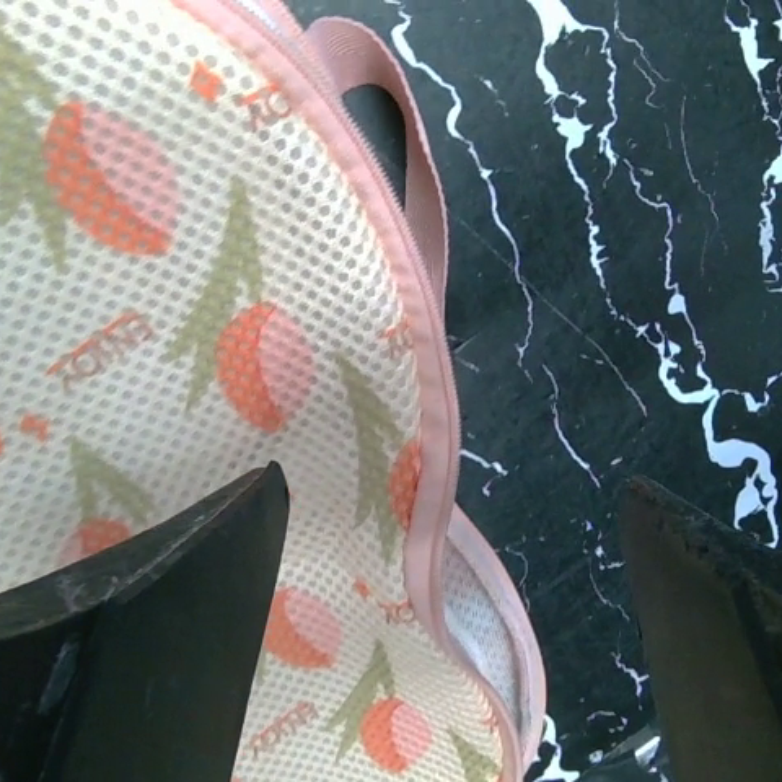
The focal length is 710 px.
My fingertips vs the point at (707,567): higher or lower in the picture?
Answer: Higher.
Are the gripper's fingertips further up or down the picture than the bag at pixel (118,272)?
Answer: Down.
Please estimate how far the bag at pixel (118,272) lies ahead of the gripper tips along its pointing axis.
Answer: Approximately 2.4 cm.
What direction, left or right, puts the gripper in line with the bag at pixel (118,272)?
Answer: Left.
